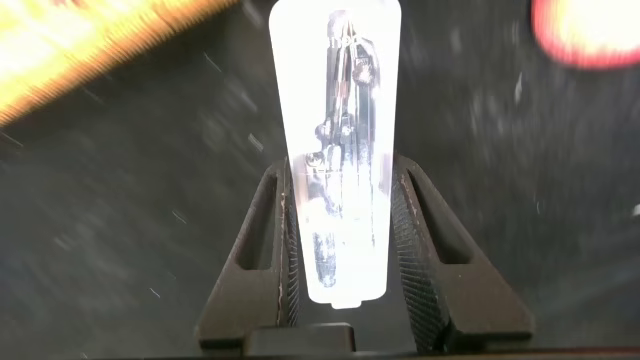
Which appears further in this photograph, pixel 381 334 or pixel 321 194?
pixel 381 334

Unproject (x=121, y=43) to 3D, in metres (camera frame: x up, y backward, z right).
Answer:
(0.075, -0.177, -0.106)

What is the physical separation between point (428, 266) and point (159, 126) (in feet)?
0.652

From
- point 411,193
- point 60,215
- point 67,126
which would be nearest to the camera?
point 411,193

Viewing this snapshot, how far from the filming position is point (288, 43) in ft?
0.313

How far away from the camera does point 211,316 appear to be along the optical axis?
0.220 feet

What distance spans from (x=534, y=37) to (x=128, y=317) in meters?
0.368

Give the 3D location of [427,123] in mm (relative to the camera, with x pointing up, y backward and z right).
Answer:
(38, -221, 78)

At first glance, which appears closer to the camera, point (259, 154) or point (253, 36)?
point (253, 36)

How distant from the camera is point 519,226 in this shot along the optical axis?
25.2 centimetres

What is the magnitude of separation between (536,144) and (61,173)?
0.338m

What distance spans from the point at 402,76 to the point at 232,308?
7.33 inches

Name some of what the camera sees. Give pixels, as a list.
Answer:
- slim clear compass case (338, 140)

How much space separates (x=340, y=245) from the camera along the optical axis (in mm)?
127

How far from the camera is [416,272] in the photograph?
0.088 metres

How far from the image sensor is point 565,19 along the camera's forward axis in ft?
0.546

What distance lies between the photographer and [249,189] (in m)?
0.234

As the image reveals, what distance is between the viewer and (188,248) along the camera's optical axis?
0.818ft
